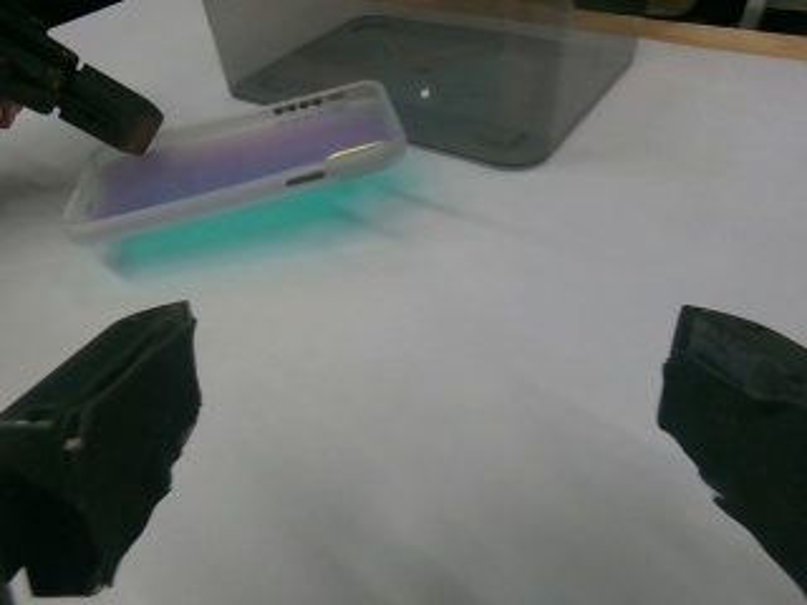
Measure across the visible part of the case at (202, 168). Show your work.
Actual size: about 14.9 cm
Endpoints: (72, 202), (397, 119)
Apparent size = sqrt((397 - 72)^2 + (202 - 119)^2) = 335 px
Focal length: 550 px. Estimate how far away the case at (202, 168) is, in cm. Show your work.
Distance from the camera = focal length * actual size / apparent size = 550 * 14.9 / 335 = 24.5 cm
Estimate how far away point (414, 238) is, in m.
0.24
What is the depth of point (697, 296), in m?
0.20
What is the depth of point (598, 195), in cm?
25.2
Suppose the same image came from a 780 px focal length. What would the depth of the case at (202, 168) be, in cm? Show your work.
Distance from the camera = focal length * actual size / apparent size = 780 * 14.9 / 335 = 34.7 cm
